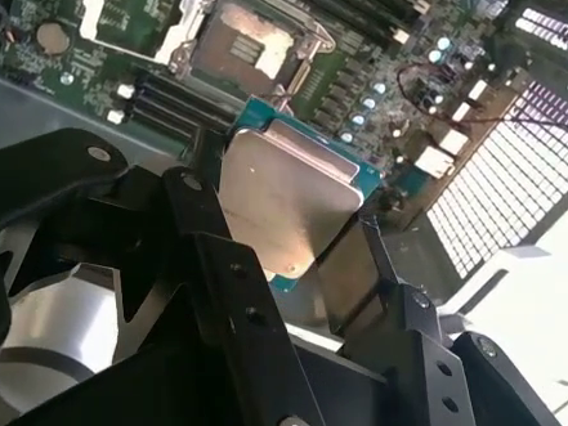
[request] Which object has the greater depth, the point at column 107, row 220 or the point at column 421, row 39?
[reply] I'd go with the point at column 421, row 39.
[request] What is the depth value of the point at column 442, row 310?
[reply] 290 mm from the camera.
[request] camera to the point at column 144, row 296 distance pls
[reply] 98 mm or so.
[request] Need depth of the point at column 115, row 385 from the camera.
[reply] 67 mm or so.
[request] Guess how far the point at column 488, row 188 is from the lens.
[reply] 314 mm or so.
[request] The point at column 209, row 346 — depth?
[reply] The depth is 73 mm.
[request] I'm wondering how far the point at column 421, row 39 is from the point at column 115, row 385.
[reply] I'd say 323 mm.
